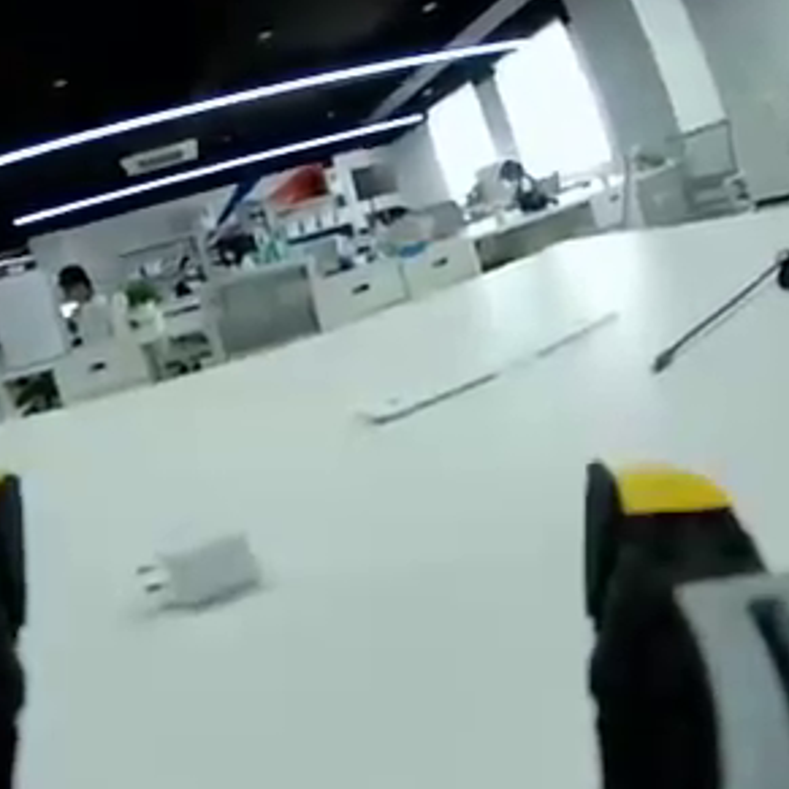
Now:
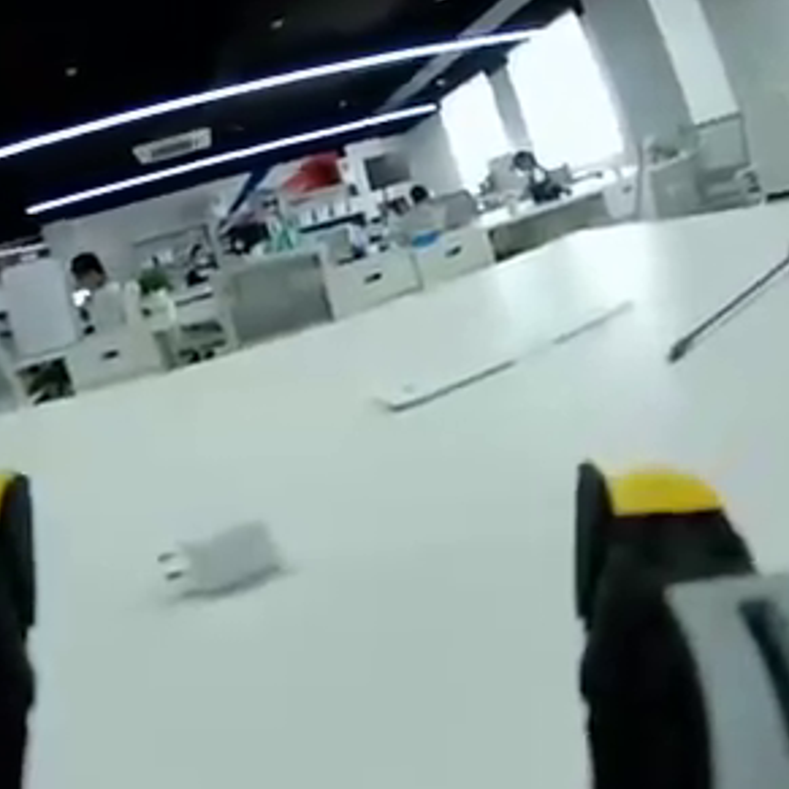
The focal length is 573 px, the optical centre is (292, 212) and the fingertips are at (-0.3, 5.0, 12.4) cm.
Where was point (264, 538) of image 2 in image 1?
[244, 551]
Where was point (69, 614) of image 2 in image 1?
[53, 623]
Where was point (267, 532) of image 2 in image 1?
[247, 545]
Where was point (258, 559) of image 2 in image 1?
[237, 573]
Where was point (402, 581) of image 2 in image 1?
[383, 595]
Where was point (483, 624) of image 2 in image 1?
[465, 639]
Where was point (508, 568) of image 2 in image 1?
[490, 582]
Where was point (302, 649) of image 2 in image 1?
[282, 662]
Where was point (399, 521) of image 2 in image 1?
[381, 535]
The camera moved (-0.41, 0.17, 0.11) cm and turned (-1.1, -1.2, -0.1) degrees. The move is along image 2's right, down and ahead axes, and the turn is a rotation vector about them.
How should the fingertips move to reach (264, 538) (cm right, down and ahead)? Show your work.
Same point in image 1: (244, 551)
Lens distortion: too large to triangulate
Estimated depth ≈ 26.5 cm
Right of the camera ≈ -1.5 cm
Down from the camera ≈ 17.1 cm
Offset = (right, down, depth) - fingertips = (-1.5, 17.1, 26.5) - (-0.3, 5.0, 12.4) = (-1.2, 12.1, 14.1) cm
Would closing now pinch that exact spot? no
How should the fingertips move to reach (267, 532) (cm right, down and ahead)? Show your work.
Same point in image 1: (247, 545)
Lens distortion: too large to triangulate
Estimated depth ≈ 26.5 cm
Right of the camera ≈ -1.3 cm
Down from the camera ≈ 16.7 cm
Offset = (right, down, depth) - fingertips = (-1.3, 16.7, 26.5) - (-0.3, 5.0, 12.4) = (-1.0, 11.7, 14.1) cm
Would closing now pinch that exact spot? no
